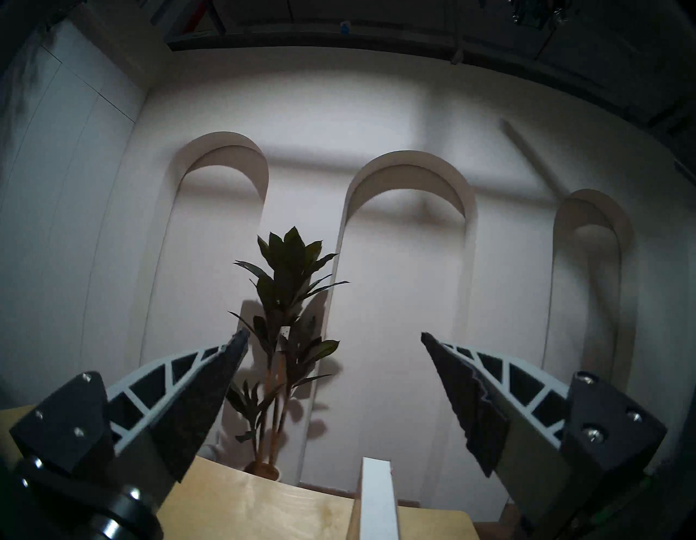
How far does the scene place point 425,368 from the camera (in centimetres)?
158.6

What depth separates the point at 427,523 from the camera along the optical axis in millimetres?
487

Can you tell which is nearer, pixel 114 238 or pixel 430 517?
pixel 430 517

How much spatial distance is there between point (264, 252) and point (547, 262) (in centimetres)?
160.3

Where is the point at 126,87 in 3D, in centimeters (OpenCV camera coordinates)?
(-154.1, -129.4, 150.8)

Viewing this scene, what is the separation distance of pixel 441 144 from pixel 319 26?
51.38 inches

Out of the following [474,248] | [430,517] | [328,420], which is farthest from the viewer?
[328,420]

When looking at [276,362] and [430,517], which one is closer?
[430,517]

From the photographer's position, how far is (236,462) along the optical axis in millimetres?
1407

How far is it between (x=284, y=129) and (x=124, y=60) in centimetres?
130.7

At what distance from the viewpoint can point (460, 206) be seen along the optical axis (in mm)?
1708

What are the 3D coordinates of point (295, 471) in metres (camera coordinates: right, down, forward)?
(-0.264, 1.163, 1.377)

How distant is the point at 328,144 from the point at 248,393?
1.57 m

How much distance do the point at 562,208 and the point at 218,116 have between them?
249.4 centimetres

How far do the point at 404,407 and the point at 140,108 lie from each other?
284.0cm

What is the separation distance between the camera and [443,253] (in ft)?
5.49

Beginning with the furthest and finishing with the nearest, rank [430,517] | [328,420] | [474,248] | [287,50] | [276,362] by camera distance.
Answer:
[287,50] > [328,420] > [474,248] > [276,362] > [430,517]

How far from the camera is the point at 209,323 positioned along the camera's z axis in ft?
5.61

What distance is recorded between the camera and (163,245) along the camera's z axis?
1.82 metres

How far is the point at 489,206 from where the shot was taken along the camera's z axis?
1505 mm

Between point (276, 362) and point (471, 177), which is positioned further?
point (471, 177)

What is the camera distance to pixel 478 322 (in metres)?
1.42

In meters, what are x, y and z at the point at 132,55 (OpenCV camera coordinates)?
(-1.505, -1.536, 1.441)
